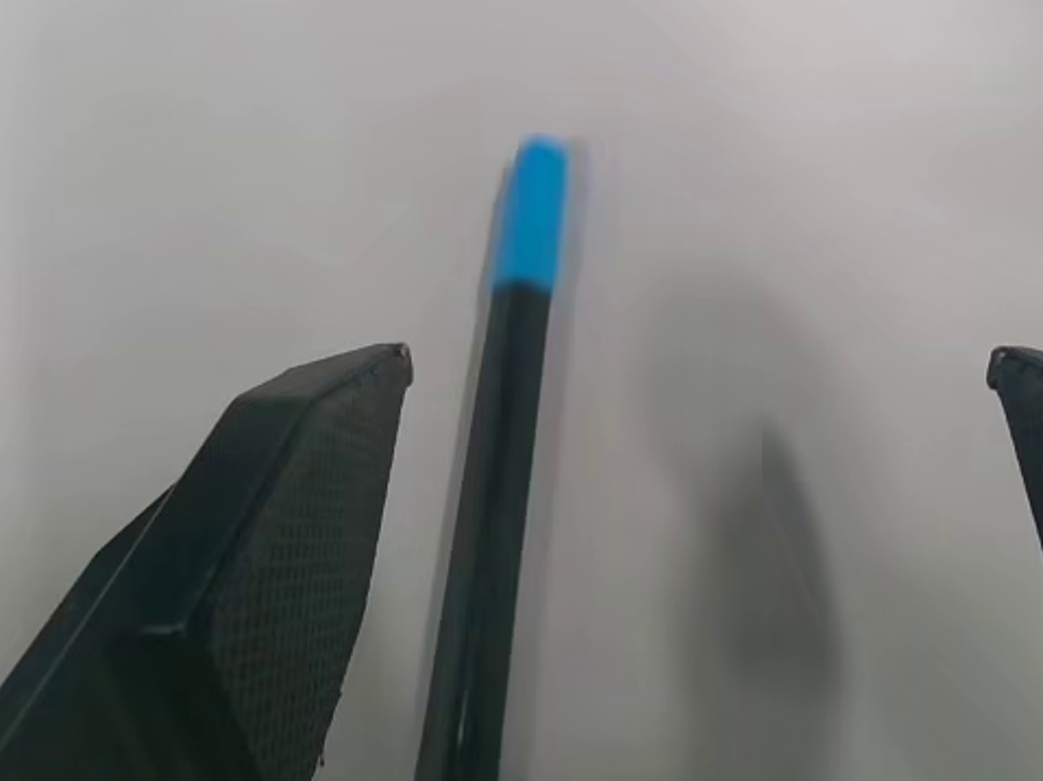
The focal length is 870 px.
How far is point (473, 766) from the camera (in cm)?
12.0
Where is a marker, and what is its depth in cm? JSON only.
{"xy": [460, 742], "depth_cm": 12.1}
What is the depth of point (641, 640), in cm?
12.7
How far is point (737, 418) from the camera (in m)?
0.143
